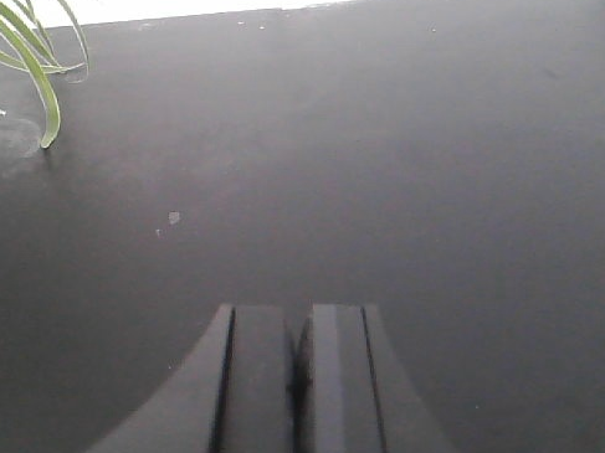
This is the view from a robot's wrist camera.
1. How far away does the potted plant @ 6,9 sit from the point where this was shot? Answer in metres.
0.546 m
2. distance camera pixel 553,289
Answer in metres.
0.319 m
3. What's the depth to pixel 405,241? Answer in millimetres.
365 mm
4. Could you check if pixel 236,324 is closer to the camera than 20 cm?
Yes
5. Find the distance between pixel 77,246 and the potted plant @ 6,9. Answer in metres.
0.286 m
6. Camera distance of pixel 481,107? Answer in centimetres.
49.7 cm
